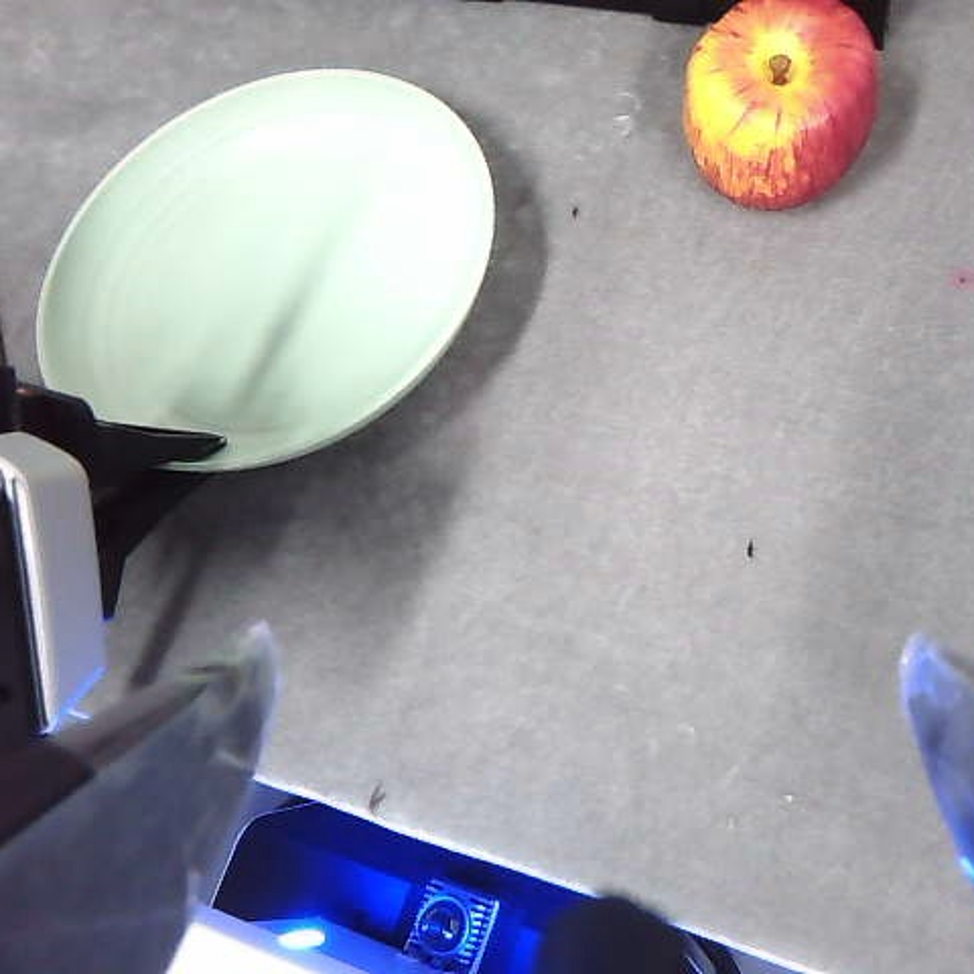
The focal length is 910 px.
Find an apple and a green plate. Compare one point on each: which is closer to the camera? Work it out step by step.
Apple: at (778, 100), depth ≈ 31.7 cm
Green plate: at (264, 256), depth ≈ 41.4 cm
Compare the depths: 31.7 < 41.4
Answer: apple
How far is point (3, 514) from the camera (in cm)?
21.9
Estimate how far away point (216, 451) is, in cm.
33.6
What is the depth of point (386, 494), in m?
0.367
